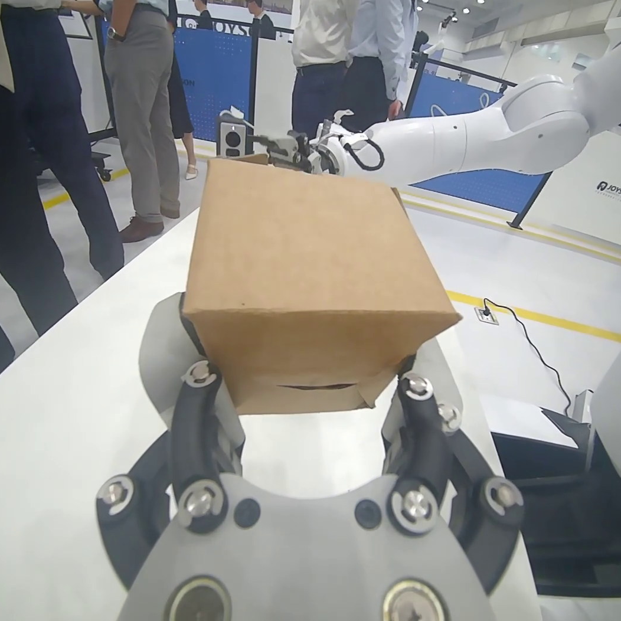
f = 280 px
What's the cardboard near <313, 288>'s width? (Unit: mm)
80 millimeters.

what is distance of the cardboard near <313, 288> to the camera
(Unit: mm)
80 millimeters.

